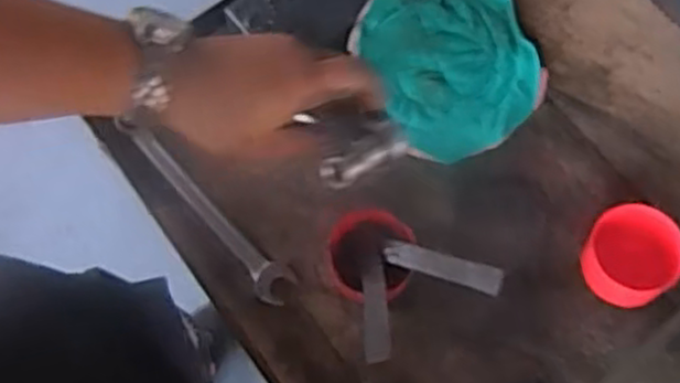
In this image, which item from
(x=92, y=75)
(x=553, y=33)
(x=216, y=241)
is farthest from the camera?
(x=553, y=33)

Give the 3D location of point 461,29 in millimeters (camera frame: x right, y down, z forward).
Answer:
(101, -135, 666)

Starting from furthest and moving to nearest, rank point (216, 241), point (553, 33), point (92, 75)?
point (553, 33) > point (216, 241) > point (92, 75)

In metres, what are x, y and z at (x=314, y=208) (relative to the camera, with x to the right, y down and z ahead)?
(-0.020, 0.013, 0.652)

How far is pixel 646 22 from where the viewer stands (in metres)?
0.690

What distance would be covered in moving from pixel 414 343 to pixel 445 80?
21.6 centimetres

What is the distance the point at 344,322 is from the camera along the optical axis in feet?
2.041

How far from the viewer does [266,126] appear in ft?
1.628

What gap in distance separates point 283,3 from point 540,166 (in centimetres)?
24.9

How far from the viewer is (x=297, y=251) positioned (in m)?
0.638

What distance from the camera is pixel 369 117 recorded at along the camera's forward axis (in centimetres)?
51.9

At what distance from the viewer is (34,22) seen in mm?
453

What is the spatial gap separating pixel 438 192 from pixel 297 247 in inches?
4.84

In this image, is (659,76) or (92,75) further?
(659,76)

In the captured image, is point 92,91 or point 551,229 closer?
point 92,91

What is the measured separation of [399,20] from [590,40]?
175mm

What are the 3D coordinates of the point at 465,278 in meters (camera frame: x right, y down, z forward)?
(0.087, 0.060, 0.562)

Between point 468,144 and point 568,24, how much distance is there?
0.481ft

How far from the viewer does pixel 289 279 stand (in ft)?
2.068

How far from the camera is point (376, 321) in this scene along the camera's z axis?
54.8cm

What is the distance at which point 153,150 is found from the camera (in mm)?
651

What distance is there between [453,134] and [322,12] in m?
0.147

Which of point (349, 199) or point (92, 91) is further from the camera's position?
point (349, 199)
